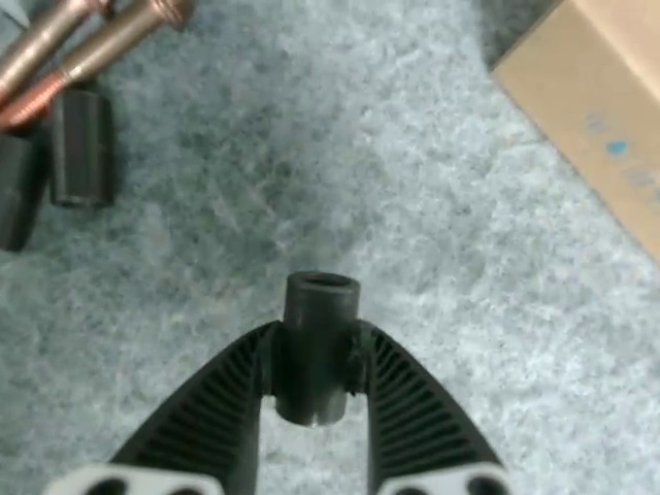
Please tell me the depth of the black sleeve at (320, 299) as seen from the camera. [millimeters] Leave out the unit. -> 112
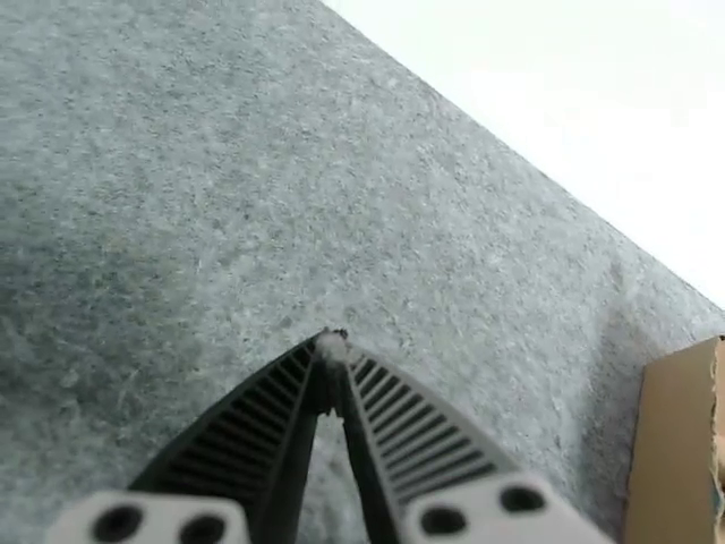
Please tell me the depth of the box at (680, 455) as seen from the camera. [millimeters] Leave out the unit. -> 260
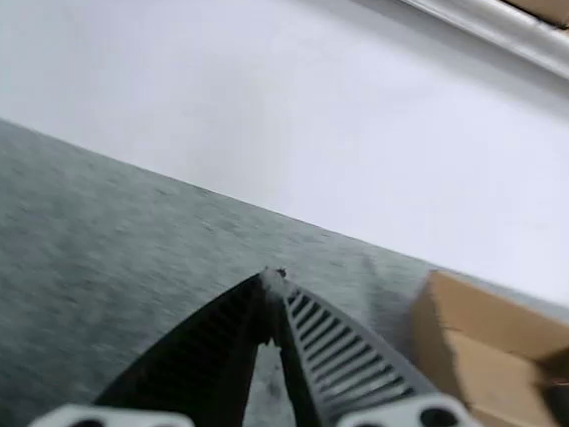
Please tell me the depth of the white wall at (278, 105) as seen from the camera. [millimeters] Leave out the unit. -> 456
